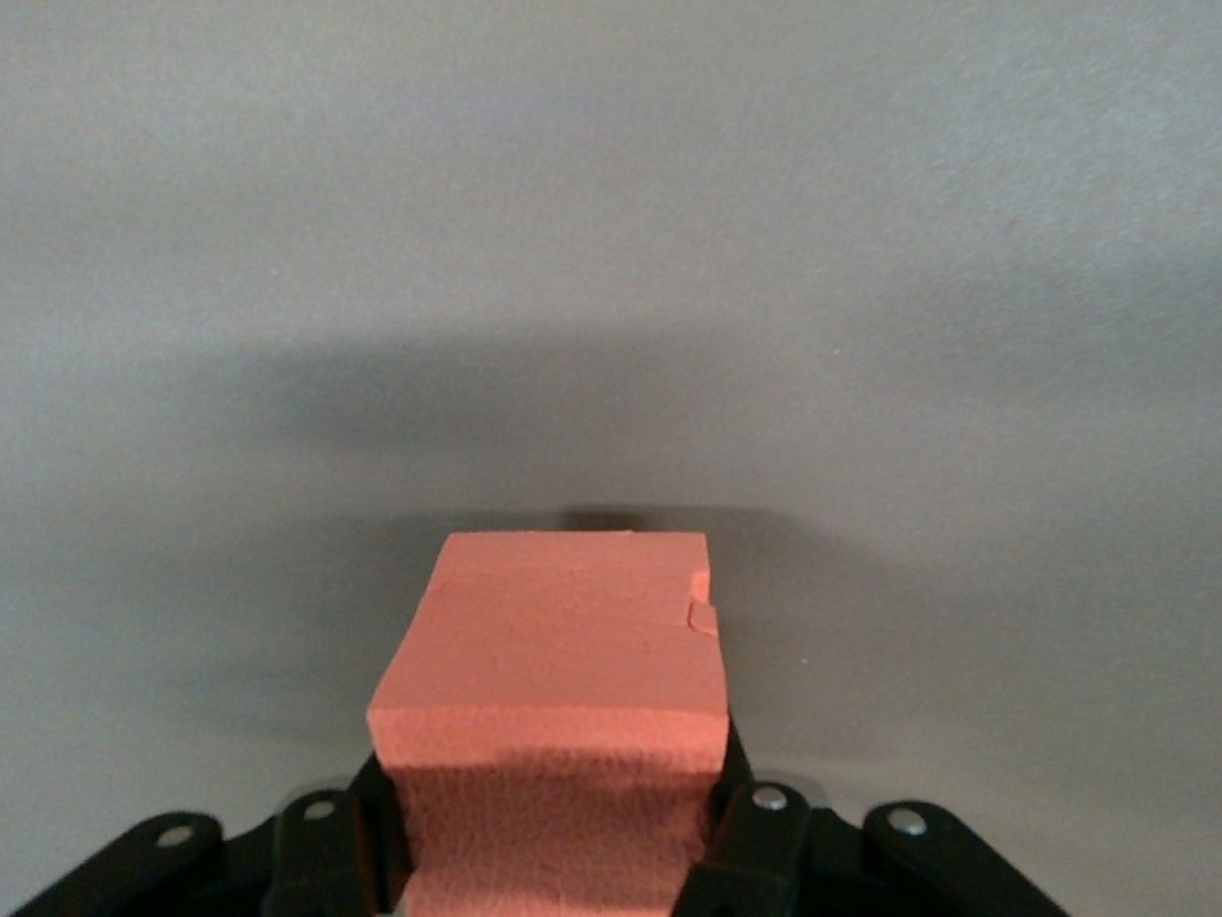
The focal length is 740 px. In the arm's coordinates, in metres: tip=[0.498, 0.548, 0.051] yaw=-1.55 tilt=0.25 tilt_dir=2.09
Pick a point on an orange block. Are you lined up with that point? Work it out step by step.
Orange block: at (548, 721)
Where the gripper would land: (567, 730)
Gap right in the picture ≈ 0.007 m (measured in the arm's xy plane; from this camera angle, the point appears left of the landing spot)
Gap up in the picture ≈ 0.025 m
Picture right, in the arm's axes = (cos(yaw), sin(yaw)) = (cos(-1.55), sin(-1.55)) = (0.021, -1.000)
Picture up, in the arm's axes = (-sin(yaw), cos(yaw)) = (1.000, 0.021)
Move = gap right × picture right + gap up × picture up = 0.007 × (0.021, -1.000) + 0.025 × (1.000, 0.021) = (0.025, -0.006) m
Goal = tip + move = (0.498, 0.548) + (0.025, -0.006) = (0.523, 0.542) m
Length of the move = √(0.025² + (-0.006)²) = 0.026 m
Lined up (within 0.02 m)? 0.026 ≥ 0.02, so no
